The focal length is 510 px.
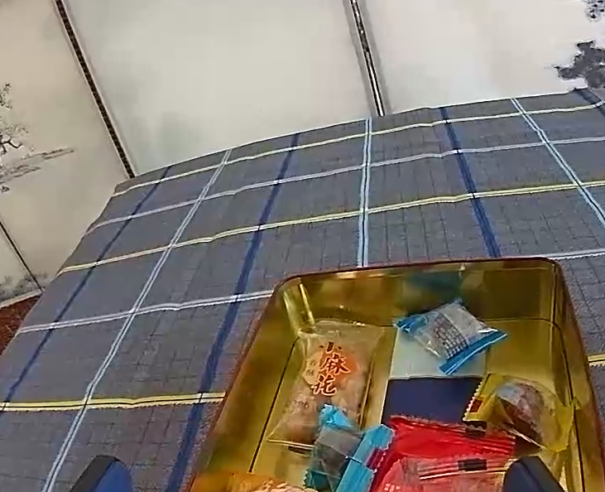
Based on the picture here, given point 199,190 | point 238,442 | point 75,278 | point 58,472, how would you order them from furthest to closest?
point 199,190
point 75,278
point 58,472
point 238,442

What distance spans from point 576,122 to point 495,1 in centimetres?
30.0

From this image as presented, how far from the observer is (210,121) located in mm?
906

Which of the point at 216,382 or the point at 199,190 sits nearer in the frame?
the point at 216,382

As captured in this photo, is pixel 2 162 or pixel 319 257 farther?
pixel 2 162

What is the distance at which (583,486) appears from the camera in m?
0.186

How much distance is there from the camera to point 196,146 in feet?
3.071

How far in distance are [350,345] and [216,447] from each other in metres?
0.109

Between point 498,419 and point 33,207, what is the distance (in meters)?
1.171

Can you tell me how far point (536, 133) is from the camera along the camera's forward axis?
21.46 inches

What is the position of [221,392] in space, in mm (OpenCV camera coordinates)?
(-54, 95, 324)

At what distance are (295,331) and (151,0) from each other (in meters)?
0.721

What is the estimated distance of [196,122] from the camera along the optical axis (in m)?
0.910

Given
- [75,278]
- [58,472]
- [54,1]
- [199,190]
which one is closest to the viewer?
[58,472]

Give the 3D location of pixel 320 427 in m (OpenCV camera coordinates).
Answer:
(0.009, 0.094, 0.253)

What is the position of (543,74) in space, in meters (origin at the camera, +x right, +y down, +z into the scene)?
(0.403, -0.307, 0.771)

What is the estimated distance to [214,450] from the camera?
22.7 cm

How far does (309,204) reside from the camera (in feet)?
1.719

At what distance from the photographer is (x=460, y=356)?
0.838 ft

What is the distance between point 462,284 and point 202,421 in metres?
0.184

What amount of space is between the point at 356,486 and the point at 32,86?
3.350ft

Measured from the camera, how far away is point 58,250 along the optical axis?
46.24 inches

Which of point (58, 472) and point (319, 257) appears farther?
point (319, 257)
